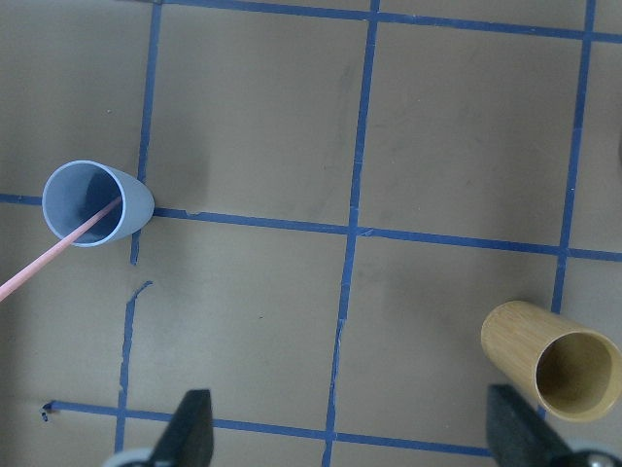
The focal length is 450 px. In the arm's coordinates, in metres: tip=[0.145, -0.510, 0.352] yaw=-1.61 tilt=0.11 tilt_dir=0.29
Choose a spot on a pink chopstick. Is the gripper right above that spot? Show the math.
Pink chopstick: pixel (35, 267)
Spot straight below the gripper: (336, 288)
Offset right in the image ~ -0.253 m
Offset up in the image ~ 0.036 m
Image right, in the arm's axes = (cos(yaw), sin(yaw)) = (cos(-1.61), sin(-1.61)) = (-0.039, -0.999)
Image up, in the arm's axes = (-sin(yaw), cos(yaw)) = (0.999, -0.039)
Move = offset right * image right + offset up * image up = -0.253 * (-0.039, -0.999) + 0.036 * (0.999, -0.039) = (0.046, 0.251) m
New position = tip + move = (0.145, -0.510) + (0.046, 0.251) = (0.191, -0.259) m
Length of the move = sqrt(0.046**2 + 0.251**2) = 0.255 m
Lined up (within 0.02 m)? 0.255 >= 0.02, so no
